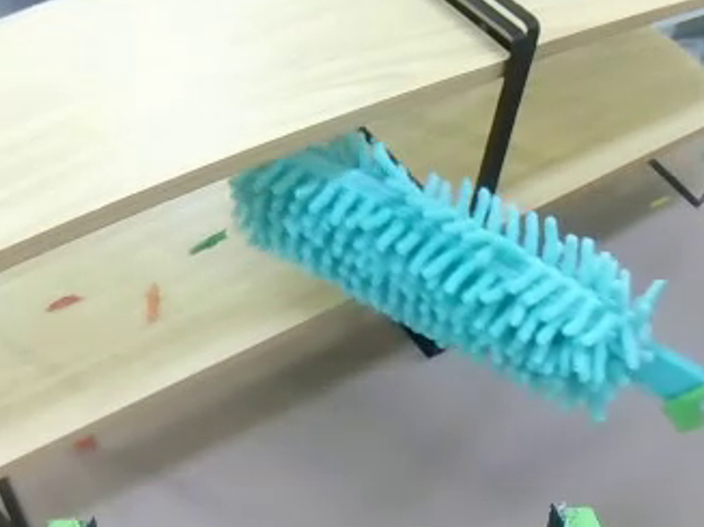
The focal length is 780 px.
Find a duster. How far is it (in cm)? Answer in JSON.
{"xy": [451, 263], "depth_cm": 43.2}
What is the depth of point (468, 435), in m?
0.683
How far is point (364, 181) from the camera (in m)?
0.449
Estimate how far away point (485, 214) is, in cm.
43.4
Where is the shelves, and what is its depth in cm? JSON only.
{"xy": [156, 80], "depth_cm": 42.2}
